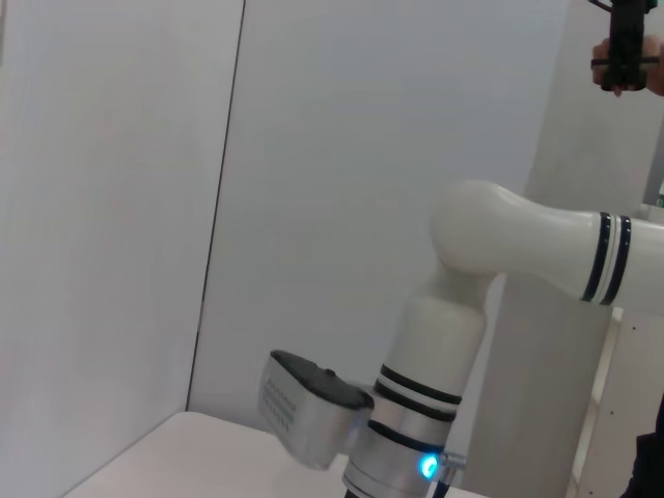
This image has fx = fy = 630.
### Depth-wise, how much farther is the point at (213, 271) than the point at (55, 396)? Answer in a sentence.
Subtracting the depth of the point at (55, 396) from that of the point at (213, 271) gives 10.2 inches.

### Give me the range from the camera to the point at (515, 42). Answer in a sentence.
In camera coordinates, the point at (515, 42) has a depth of 30.7 inches.

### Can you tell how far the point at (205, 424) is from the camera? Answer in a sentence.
The point at (205, 424) sits 33.1 inches from the camera.

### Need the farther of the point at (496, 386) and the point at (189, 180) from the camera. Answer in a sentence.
For the point at (496, 386) versus the point at (189, 180), the deeper object is the point at (496, 386).

